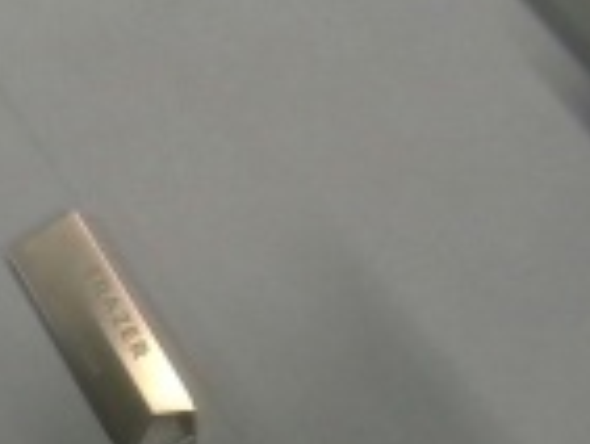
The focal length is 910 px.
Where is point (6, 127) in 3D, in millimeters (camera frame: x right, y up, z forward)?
(-45, 15, 138)

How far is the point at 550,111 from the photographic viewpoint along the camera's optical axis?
15.0 cm

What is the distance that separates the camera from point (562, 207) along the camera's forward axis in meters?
0.147

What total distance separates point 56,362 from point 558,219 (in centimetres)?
7.8

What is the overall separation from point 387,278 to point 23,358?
56 mm

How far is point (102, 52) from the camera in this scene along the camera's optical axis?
5.62 inches

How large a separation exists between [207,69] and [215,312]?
0.038 m

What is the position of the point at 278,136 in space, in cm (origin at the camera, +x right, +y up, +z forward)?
(-0.3, 1.3, 14.3)

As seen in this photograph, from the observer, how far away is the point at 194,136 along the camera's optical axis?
142 millimetres

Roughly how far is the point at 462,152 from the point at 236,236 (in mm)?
37

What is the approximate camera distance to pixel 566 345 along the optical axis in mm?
142

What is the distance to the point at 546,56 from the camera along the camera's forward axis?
152 mm

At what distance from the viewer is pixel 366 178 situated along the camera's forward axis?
0.144 m

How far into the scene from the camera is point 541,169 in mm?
148

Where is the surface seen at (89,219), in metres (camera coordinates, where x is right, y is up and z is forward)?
(-0.032, 0.000, 0.137)

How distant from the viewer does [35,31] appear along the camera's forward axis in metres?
0.142

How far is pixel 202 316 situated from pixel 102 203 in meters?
0.023

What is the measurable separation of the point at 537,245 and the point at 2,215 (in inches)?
3.18
